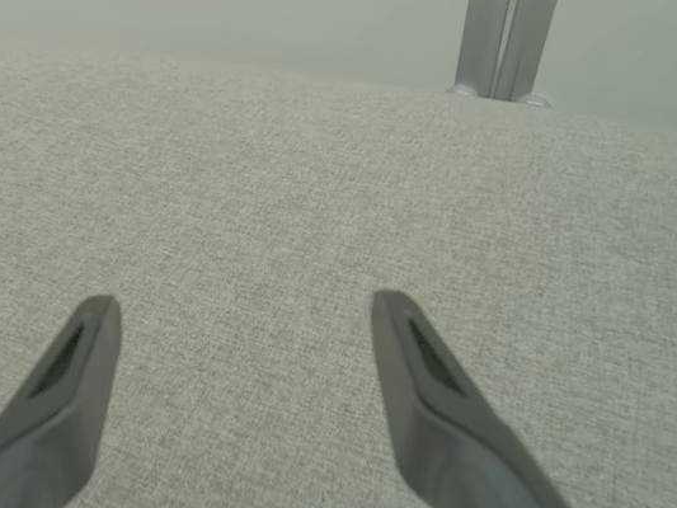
Looking at this photo, what's the depth of the surface at <234, 461> (mm)? Digits only.
172
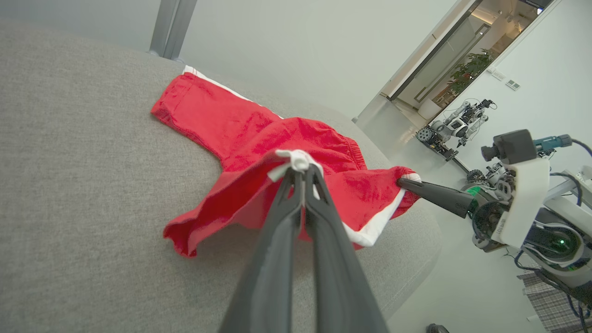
Looking at this photo, what's the depth of the surface at <140, 301> (mm)? Digits only.
150
